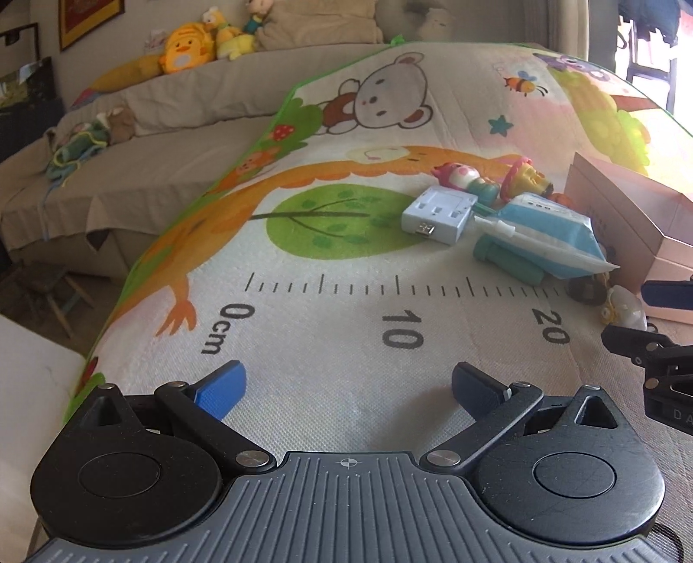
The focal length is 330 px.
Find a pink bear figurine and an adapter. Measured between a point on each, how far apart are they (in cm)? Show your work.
Pink bear figurine: pixel (463, 178), depth ≈ 29.1 cm
Adapter: pixel (437, 211), depth ≈ 26.6 cm
Difference in the image plane ≈ 5.6 cm
Depth difference = 29.1 − 26.6 = 2.5 cm
Straight-line distance = √(difference in the image plane² + depth difference²) = √(5.6² + 2.5²) = 6.1 cm
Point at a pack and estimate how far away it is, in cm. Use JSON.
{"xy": [550, 234], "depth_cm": 18.1}
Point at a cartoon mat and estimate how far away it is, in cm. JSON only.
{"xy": [347, 260], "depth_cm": 23.9}
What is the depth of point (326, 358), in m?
0.168
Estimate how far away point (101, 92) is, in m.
1.105
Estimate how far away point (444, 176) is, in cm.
30.3
